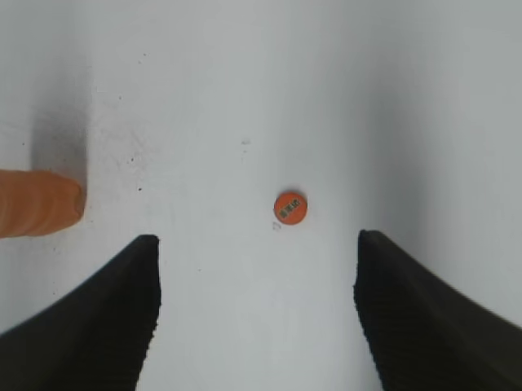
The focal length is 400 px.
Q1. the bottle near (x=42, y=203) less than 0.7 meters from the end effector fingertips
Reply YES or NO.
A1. YES

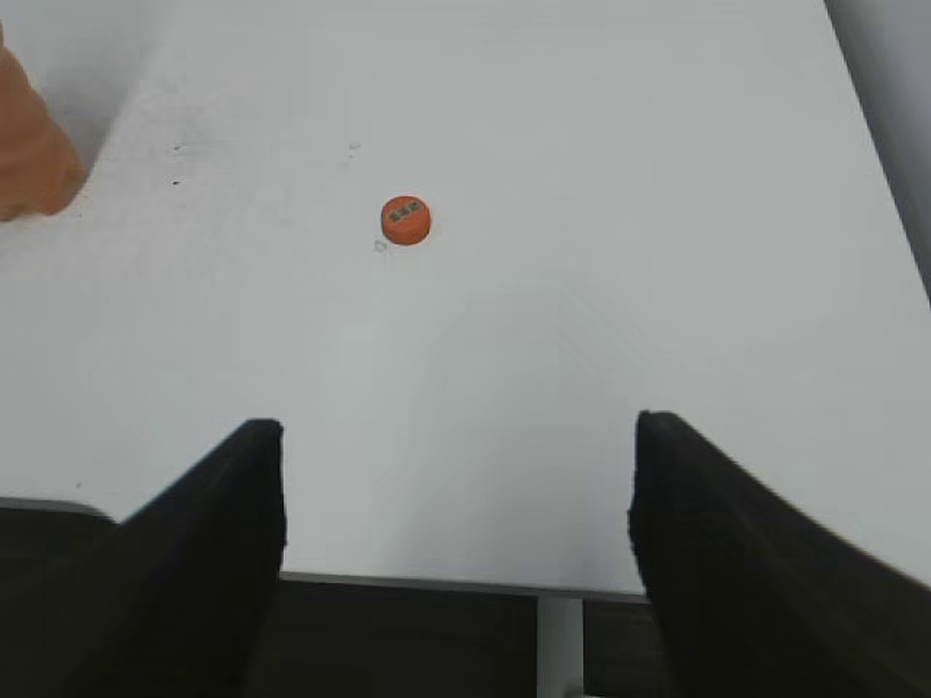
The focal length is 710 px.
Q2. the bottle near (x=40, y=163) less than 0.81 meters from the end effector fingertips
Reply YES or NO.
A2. YES

